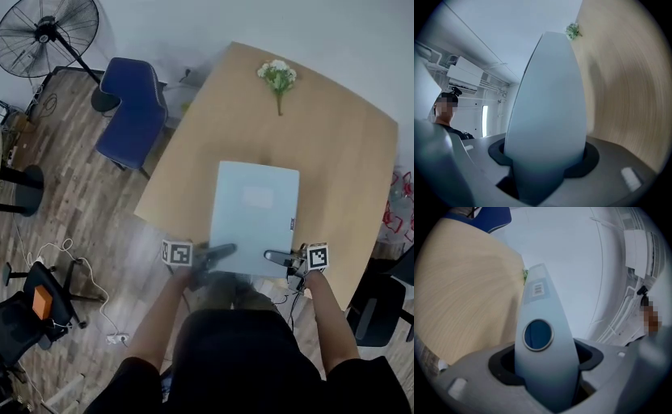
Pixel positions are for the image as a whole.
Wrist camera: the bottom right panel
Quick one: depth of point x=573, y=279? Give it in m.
About 0.894m from the camera.
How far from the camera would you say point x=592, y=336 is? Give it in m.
Depth: 2.534m.
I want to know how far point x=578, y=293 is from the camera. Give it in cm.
Estimated at 104.9cm.
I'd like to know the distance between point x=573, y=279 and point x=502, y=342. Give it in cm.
It's about 113.9cm.
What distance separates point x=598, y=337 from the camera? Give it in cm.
I'd say 214.7cm.
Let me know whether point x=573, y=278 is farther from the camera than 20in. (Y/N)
Y
